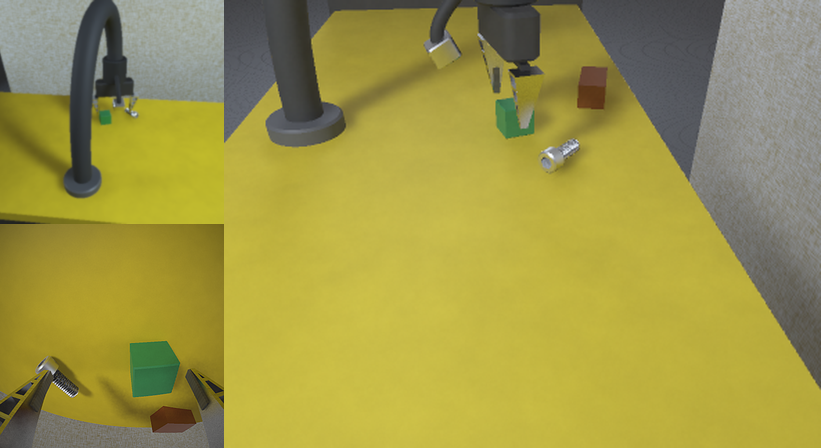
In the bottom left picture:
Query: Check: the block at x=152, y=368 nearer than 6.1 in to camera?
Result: Yep
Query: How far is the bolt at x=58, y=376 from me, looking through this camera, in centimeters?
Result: 12.5
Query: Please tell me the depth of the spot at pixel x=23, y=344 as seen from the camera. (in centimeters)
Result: 12.7
